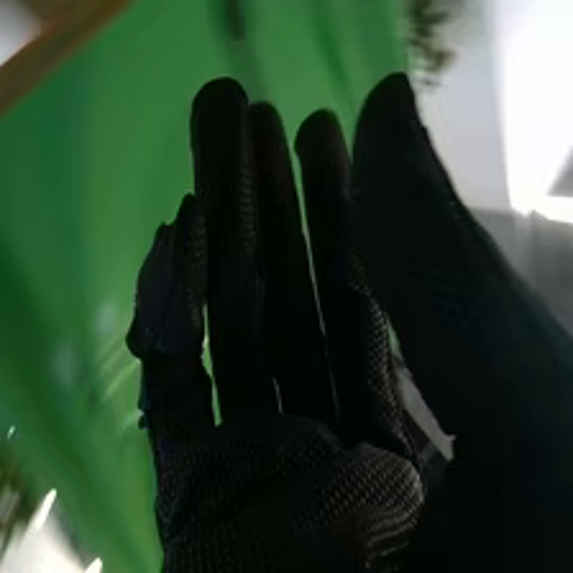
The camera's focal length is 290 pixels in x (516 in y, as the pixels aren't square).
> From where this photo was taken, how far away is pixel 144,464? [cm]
130.9
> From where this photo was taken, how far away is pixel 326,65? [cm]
125.5
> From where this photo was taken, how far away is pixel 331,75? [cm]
126.7
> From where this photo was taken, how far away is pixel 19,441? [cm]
109.4
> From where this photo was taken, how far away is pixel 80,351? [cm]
115.6
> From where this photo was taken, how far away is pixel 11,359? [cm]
107.3
